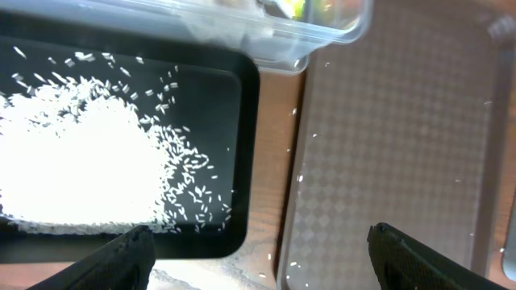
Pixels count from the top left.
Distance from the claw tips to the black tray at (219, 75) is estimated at 0.203 m.
